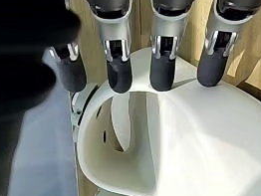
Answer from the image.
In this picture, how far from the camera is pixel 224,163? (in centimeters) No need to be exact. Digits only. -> 14
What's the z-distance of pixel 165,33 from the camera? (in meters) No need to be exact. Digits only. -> 0.14
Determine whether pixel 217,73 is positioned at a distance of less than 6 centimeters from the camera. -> No
